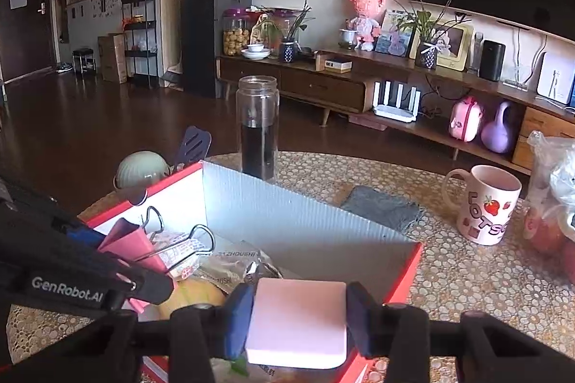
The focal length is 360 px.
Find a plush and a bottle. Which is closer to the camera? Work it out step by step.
Plush: at (369, 4), depth ≈ 185.8 cm
Bottle: at (259, 93), depth ≈ 50.3 cm
Compare the depths: 50.3 < 185.8
Answer: bottle
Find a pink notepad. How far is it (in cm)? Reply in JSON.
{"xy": [299, 318], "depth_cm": 13.3}
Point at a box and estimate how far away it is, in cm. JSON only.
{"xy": [111, 45], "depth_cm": 288.4}
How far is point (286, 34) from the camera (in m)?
2.164
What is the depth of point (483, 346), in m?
0.072
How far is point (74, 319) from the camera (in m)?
0.336
